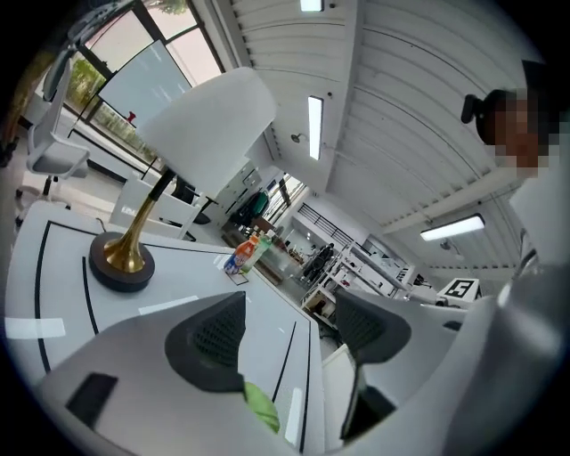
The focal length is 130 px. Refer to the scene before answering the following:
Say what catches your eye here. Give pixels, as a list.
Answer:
- cabbage (263, 407)

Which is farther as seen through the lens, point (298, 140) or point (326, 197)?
point (326, 197)

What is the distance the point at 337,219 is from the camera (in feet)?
16.530

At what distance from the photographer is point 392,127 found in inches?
47.08

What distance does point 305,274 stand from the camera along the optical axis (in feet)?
13.189

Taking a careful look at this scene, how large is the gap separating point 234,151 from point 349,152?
2.574m

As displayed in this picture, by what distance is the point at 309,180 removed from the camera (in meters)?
3.740

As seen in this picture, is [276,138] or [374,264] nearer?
[374,264]

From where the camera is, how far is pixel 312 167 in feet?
10.983

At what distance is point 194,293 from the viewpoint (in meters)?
0.263

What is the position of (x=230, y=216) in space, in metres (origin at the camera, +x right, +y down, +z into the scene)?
(-1.517, -0.310, 3.457)

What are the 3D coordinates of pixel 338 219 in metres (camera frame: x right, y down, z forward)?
(2.005, -0.345, 5.035)

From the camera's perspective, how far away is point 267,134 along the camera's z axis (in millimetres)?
3039

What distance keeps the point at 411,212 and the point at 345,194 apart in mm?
1665

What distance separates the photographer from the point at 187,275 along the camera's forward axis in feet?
0.962

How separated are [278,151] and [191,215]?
396.0cm

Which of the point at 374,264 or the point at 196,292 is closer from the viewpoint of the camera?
the point at 196,292

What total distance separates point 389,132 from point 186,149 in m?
2.178
